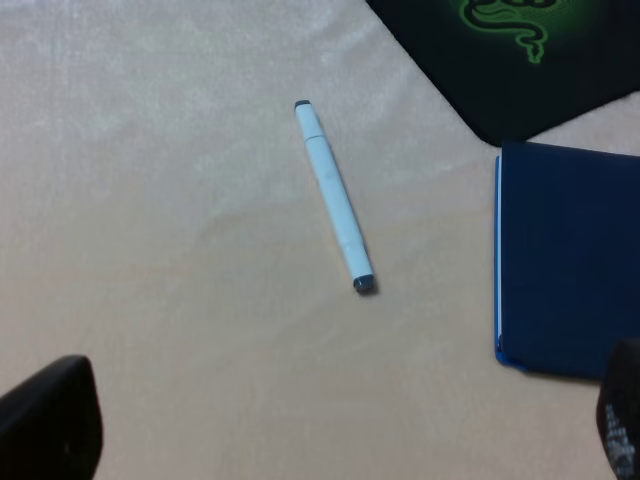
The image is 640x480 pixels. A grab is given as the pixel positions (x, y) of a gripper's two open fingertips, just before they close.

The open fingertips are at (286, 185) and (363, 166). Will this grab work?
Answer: Yes

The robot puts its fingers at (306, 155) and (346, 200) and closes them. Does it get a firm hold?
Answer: No

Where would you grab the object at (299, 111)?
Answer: [[303, 195], [356, 183]]

